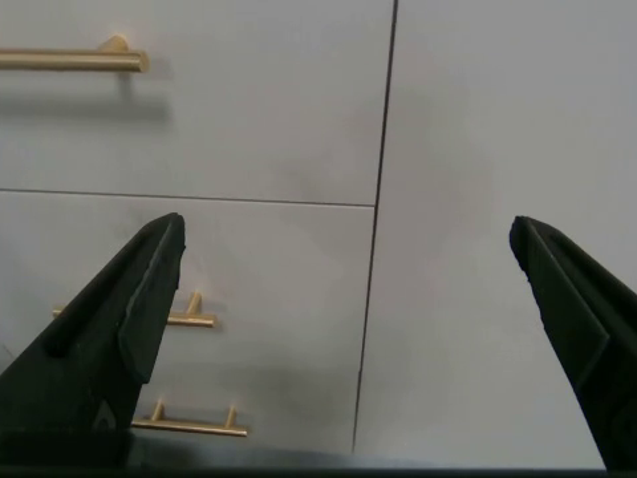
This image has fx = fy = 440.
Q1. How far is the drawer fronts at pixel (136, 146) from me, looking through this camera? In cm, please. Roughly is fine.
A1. 26 cm

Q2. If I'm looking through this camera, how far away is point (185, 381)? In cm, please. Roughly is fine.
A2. 45 cm

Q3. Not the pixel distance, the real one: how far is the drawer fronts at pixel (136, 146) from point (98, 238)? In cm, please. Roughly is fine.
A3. 9 cm

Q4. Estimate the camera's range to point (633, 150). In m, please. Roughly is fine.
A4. 0.24 m

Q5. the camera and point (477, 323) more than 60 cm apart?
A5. no

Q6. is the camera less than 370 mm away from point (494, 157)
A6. yes

